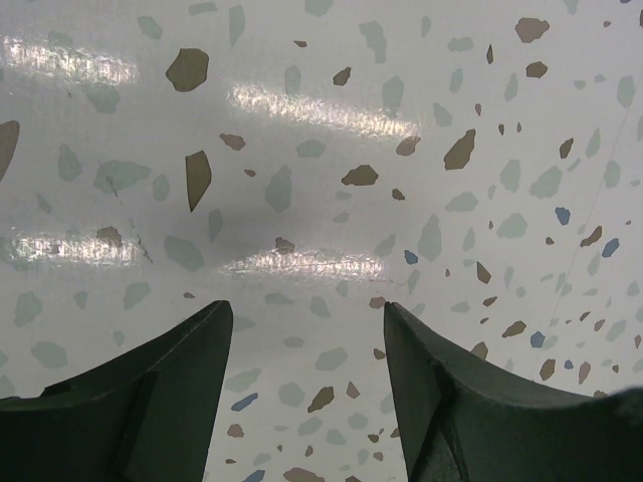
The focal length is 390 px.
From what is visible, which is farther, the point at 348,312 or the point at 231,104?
the point at 348,312

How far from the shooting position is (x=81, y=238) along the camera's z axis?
0.168 m

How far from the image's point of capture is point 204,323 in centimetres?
11.5

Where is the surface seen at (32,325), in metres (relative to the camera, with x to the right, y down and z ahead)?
(-0.132, 0.036, 0.173)

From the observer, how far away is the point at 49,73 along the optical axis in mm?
147

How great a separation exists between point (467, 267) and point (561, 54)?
5.02 inches

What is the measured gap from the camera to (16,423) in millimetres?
45

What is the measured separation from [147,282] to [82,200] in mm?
45

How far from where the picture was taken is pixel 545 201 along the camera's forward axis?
24.0 centimetres

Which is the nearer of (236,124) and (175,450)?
(175,450)

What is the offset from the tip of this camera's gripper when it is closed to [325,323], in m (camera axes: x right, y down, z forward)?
(0.007, 0.020, 0.071)

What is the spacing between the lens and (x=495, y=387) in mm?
72

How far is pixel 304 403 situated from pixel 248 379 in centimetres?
4.0

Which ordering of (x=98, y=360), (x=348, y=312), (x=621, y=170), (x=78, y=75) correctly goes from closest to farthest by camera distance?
(x=78, y=75)
(x=98, y=360)
(x=348, y=312)
(x=621, y=170)

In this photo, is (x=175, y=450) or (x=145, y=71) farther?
(x=145, y=71)

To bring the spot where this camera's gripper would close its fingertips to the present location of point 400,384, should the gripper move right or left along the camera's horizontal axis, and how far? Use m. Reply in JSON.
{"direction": "right", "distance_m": 0.030}

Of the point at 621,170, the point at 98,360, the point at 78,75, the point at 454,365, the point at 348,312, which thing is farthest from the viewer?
the point at 621,170

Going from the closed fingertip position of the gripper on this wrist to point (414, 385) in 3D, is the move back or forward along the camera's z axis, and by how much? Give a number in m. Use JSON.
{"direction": "back", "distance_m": 0.048}

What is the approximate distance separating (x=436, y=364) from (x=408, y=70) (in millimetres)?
151

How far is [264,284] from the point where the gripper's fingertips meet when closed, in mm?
58

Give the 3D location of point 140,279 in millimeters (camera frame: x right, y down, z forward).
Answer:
(-87, 16, 181)

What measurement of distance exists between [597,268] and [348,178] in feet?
0.662

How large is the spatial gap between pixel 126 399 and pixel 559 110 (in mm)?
250

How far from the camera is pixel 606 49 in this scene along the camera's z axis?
0.717ft

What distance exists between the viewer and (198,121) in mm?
168

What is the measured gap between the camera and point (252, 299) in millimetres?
201

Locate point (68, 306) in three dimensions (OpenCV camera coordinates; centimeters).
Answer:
(-11.7, 2.8, 17.5)
